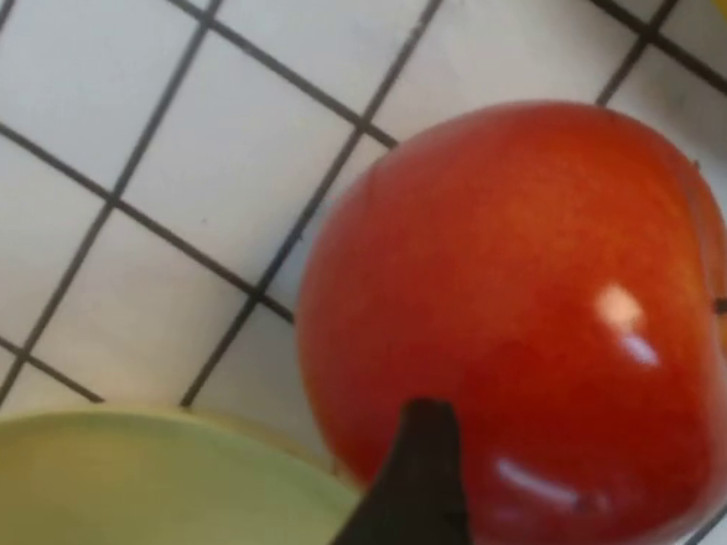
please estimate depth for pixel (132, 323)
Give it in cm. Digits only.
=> 22.3
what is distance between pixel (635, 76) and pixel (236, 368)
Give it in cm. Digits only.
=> 11.5
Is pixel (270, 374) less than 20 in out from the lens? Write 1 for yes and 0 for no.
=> 1
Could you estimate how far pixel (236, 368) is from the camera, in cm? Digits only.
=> 22.0
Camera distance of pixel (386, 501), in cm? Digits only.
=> 8.8
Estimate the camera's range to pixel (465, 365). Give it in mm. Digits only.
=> 131
